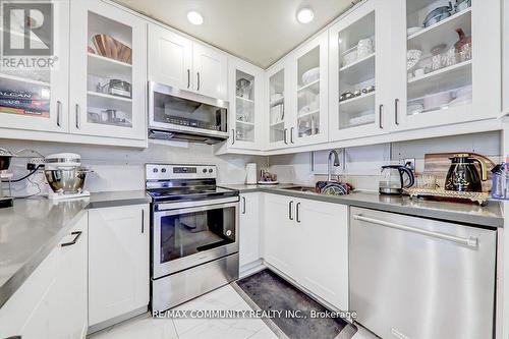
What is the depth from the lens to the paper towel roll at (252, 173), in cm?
249.0
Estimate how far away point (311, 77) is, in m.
1.925
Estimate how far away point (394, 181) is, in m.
1.470
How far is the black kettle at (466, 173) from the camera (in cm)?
115.4
